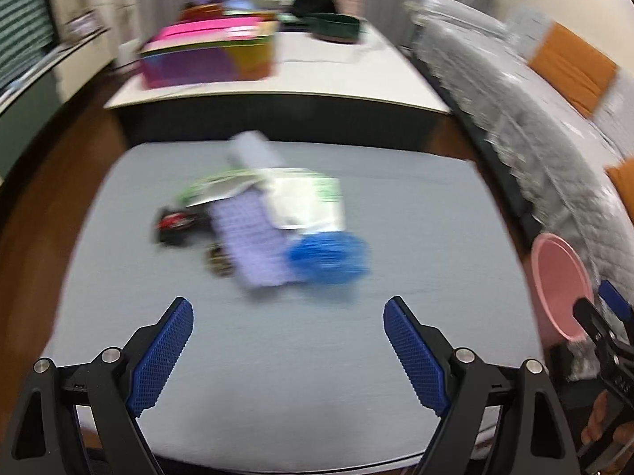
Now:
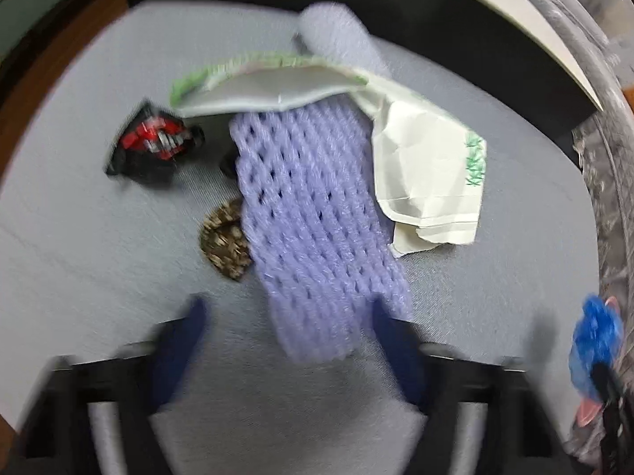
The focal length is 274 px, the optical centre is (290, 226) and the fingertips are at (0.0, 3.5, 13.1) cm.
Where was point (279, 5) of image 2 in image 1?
[219, 138]
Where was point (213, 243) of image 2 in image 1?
[210, 262]
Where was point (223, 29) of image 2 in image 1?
[191, 159]
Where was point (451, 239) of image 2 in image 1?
[326, 229]
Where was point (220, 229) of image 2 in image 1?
[211, 254]
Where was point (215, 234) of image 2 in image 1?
[210, 258]
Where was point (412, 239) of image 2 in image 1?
[303, 234]
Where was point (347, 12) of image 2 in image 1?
[255, 135]
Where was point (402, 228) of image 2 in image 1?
[296, 230]
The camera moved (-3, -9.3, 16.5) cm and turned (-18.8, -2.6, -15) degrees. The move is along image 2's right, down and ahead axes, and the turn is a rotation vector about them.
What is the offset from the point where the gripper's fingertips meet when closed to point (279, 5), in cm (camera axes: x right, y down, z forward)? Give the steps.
Match in image 1: (219, 138)
Lens distortion: too large to triangulate
Estimated depth ≈ 20.2 cm
Right of the camera ≈ -1.0 cm
Down from the camera ≈ -21.7 cm
Offset = (right, down, depth) - fingertips = (-1.0, -21.7, 20.2) - (0.0, 3.5, 13.1) = (-1.0, -25.2, 7.1) cm
Would closing now pinch that exact spot? no
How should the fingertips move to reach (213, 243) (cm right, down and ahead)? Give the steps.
Match in image 1: (210, 262)
Lens distortion: small
Without the rotation = (210, 262) rotated by (18.8, 2.6, 15) degrees = (227, 151)
Disparity in y = 151 - 243 = -92 px
Pixels from centre = 151 - 226 = -75 px
Depth = (focal length * move down - pixels from centre * move ahead) / disparity = (274 * (-9.3) - (-75) * 16.5) / (-92) = (-2548.2 - (-1237.5)) / (-92) = -1310.7 / (-92) = 14.2 cm
Right of the camera = (x - centre x) * depth / focal length = (213 - 290) * 14.2 / 274 = -4.0 cm
Down from the camera = (y - centre y) * depth / focal length = (243 - 226) * 14.2 / 274 = 0.9 cm
Offset = (right, down, depth) - fingertips = (-4.0, 0.9, 14.2) - (0.0, 3.5, 13.1) = (-4.0, -2.6, 1.1) cm
Would closing now pinch that exact spot? no
